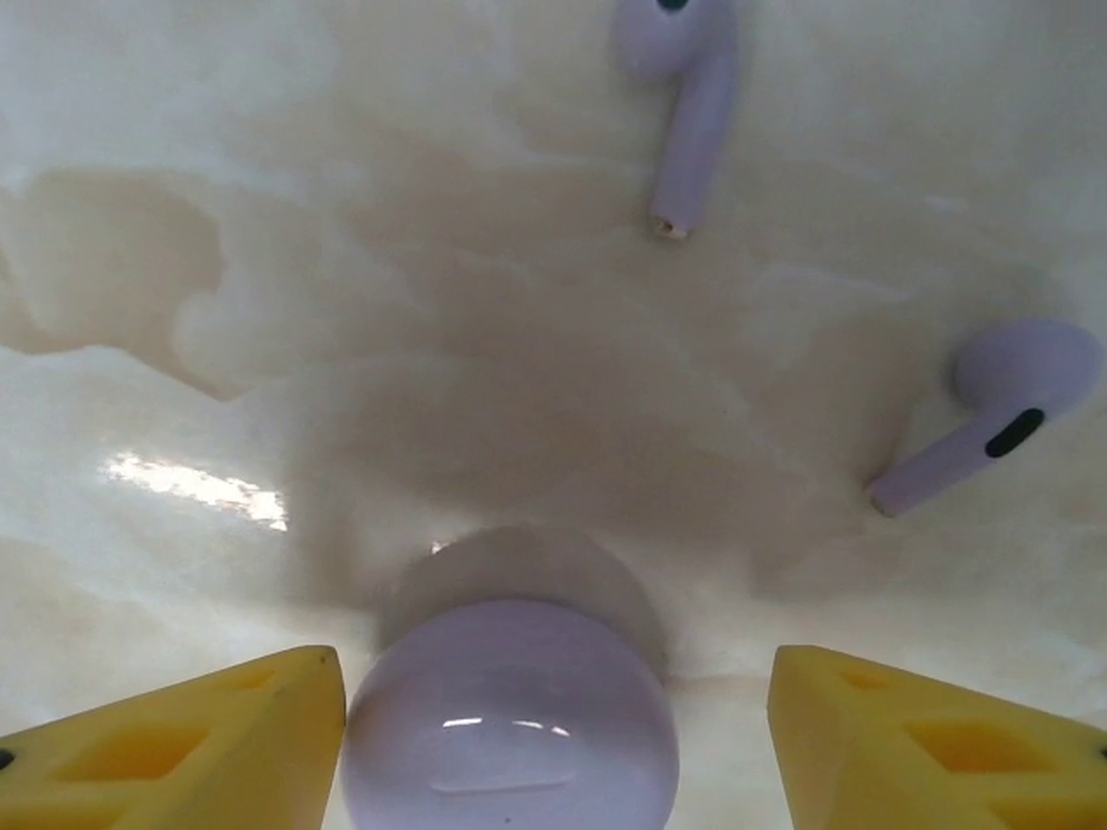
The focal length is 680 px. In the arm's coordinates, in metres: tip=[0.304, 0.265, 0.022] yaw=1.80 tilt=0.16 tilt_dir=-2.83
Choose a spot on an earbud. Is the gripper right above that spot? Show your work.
Earbud: pixel (1024, 372)
Spot straight below the gripper: (558, 679)
Gap right in the picture ≈ 0.058 m
Gap up in the picture ≈ 0.042 m
Picture right, in the arm's axes = (cos(yaw), sin(yaw)) = (cos(1.80), sin(1.80)) = (-0.227, 0.974)
Picture up, in the arm's axes = (-sin(yaw), cos(yaw)) = (-0.974, -0.227)
Move = gap right × picture right + gap up × picture up = 0.058 × (-0.227, 0.974) + 0.042 × (-0.974, -0.227) = (-0.054, 0.047) m
New position = tip + move = (0.304, 0.265) + (-0.054, 0.047) = (0.250, 0.312) m
Distance to move = √((-0.054)² + 0.047²) = 0.072 m
Lined up (within 0.02 m)? 0.072 ≥ 0.02, so no
